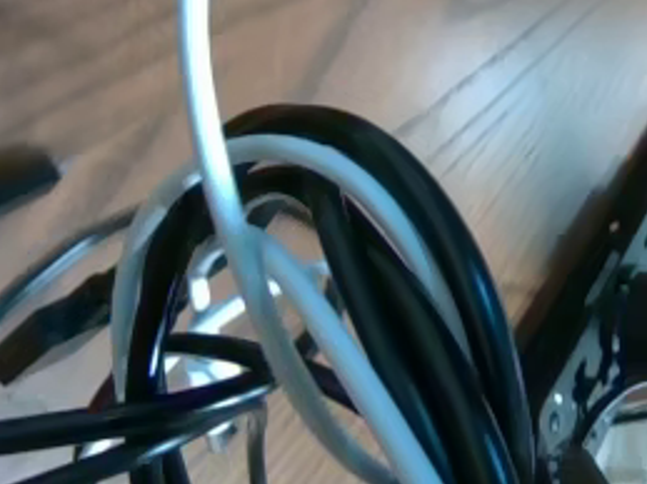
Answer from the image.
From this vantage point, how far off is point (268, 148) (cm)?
9.2
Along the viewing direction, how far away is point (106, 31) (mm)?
234
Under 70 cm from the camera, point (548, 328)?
yes
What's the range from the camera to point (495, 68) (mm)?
383
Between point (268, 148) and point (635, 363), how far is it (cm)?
36.9
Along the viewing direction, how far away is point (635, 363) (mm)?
410
